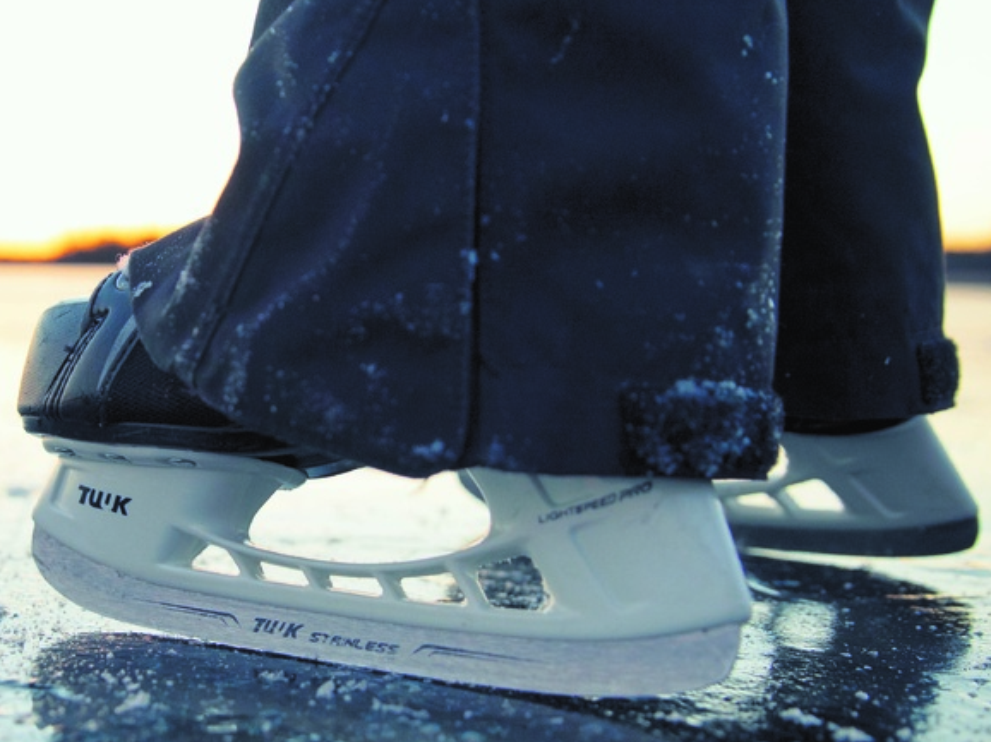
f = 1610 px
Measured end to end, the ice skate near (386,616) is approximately 11.6 inches.
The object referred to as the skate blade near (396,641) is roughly 10.1 inches long.
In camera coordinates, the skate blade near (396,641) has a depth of 23.8 inches.
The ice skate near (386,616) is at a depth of 24.0 inches.
